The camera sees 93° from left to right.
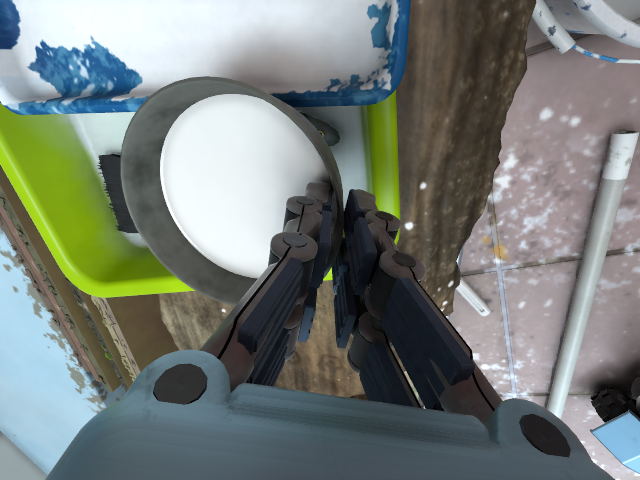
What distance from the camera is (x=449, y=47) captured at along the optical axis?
0.244 metres

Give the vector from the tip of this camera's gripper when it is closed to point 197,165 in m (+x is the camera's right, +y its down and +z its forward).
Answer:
(-0.077, -0.045, 0.026)

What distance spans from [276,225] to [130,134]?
0.086 m

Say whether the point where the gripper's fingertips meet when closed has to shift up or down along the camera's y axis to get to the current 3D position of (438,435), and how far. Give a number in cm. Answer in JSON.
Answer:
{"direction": "down", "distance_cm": 3.0}

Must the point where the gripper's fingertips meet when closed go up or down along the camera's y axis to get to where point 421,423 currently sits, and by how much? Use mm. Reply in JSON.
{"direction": "down", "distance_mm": 30}

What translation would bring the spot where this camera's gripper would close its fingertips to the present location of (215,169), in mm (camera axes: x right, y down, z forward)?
(-66, -42, 24)

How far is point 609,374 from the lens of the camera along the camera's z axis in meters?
0.717

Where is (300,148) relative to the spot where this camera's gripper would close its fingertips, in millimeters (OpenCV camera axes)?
(-16, -49, 8)

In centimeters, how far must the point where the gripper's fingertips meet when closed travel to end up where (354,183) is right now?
16.8

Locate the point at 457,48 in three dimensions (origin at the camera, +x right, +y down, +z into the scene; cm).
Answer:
(11.2, -15.6, 24.7)

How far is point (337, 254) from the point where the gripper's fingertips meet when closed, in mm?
7

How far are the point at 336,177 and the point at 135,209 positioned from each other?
0.391ft

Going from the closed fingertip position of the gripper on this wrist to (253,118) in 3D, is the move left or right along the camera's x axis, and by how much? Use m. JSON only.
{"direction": "left", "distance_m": 0.040}

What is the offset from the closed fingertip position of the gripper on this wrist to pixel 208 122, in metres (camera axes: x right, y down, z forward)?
(-0.066, -0.065, 0.013)

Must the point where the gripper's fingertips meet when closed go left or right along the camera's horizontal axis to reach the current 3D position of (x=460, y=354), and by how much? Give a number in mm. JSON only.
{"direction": "right", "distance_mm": 25}

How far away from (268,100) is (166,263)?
0.117 meters

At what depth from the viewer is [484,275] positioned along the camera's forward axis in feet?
2.229

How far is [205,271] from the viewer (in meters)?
0.196

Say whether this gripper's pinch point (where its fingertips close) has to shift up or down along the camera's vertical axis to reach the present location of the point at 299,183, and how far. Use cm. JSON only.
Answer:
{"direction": "up", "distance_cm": 3.3}

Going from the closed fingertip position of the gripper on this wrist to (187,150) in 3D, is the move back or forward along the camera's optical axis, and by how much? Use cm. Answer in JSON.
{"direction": "forward", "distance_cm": 2.3}
